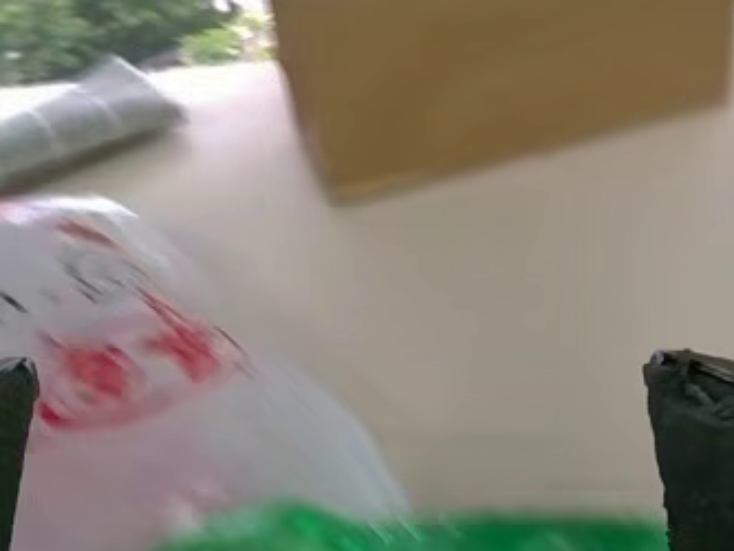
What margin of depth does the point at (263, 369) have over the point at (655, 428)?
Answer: Around 11.8 centimeters.
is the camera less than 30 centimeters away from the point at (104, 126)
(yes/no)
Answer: No.
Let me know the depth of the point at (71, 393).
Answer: Around 20.7 centimeters.
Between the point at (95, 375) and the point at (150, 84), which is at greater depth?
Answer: The point at (150, 84).
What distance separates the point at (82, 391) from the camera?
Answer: Around 20.8 centimeters.
